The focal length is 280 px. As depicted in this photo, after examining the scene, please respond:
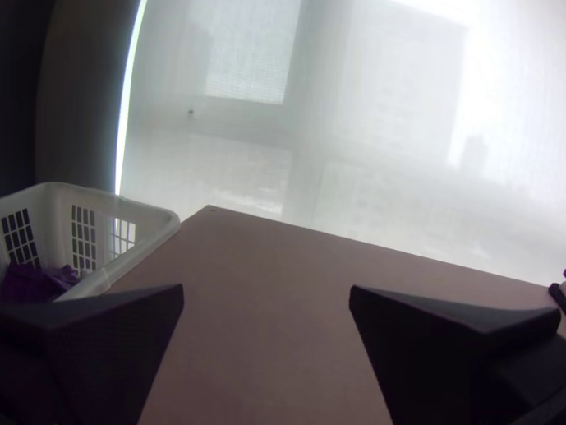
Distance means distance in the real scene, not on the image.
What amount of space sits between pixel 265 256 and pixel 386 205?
386 mm

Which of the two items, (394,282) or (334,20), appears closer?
(394,282)

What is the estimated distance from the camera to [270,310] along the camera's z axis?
0.946 ft

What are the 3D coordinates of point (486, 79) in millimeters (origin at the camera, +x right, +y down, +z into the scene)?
(520, -338, 520)

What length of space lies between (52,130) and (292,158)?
907 mm

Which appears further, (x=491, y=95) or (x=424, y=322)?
(x=491, y=95)

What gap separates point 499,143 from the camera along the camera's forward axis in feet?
1.835

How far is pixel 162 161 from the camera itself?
715 mm

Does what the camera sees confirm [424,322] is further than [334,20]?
No

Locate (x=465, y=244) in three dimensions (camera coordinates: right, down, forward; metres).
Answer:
(0.490, 0.081, 0.644)

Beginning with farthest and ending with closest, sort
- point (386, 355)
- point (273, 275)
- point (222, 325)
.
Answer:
point (273, 275) → point (222, 325) → point (386, 355)

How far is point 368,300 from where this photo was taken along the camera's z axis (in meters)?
0.092

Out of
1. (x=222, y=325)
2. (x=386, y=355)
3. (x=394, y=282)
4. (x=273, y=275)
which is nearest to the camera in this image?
(x=386, y=355)

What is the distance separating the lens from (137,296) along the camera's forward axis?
7.2cm

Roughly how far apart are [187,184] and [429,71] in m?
0.678

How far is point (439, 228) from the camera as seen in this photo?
25.46 inches

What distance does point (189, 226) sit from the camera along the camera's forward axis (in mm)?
434

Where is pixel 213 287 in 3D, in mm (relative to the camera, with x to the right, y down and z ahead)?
(-78, 84, 304)

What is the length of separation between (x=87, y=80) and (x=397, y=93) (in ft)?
2.998

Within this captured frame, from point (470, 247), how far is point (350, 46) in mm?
594

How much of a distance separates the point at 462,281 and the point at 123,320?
0.543 metres

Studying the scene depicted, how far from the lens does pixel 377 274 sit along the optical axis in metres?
0.411

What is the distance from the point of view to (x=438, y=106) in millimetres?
570
